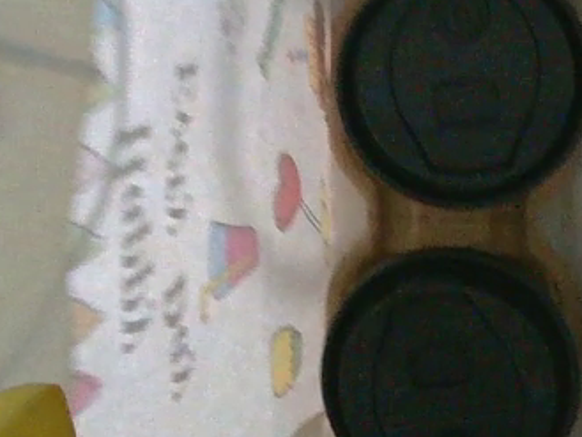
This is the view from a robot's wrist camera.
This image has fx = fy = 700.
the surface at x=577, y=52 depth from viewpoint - 21.1 cm
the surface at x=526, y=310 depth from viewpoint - 22.0 cm
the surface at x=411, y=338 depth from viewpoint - 22.7 cm
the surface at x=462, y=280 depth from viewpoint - 22.5 cm
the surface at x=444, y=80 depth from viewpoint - 22.0 cm
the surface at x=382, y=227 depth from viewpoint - 27.6 cm
